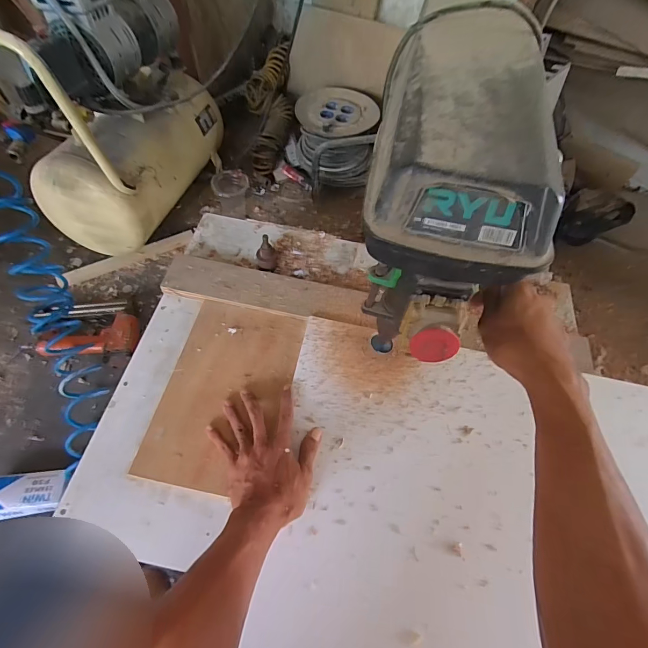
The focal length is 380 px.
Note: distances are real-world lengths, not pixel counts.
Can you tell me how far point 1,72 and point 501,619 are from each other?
1544 millimetres

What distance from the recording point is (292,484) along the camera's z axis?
44.1 cm

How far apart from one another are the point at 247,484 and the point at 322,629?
17.0 cm

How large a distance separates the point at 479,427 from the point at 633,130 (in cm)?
118.5

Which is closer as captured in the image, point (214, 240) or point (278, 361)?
point (278, 361)

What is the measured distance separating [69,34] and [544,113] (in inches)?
30.10

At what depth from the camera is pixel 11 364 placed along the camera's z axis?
775 mm

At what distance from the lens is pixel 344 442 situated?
50.6cm

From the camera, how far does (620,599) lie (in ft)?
0.77

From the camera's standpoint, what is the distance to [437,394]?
54.8 centimetres

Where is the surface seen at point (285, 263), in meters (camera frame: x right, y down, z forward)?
(-0.069, -0.108, 0.672)

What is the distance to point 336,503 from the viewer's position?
0.47m

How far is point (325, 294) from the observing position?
0.63 meters

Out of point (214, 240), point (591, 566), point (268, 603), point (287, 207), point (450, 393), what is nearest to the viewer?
point (591, 566)

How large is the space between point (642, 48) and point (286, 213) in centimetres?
91.8

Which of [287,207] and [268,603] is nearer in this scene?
[268,603]

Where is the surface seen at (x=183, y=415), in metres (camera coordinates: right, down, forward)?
(-0.194, 0.126, 0.523)

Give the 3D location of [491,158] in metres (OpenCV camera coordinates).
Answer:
(0.119, -0.117, 0.269)

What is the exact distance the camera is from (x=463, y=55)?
13.60 inches

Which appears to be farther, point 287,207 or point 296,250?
point 287,207

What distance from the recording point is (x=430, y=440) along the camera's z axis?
1.696 ft

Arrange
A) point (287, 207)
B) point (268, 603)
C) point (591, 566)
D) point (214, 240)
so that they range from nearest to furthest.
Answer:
point (591, 566) < point (268, 603) < point (214, 240) < point (287, 207)

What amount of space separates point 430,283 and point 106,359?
0.70m
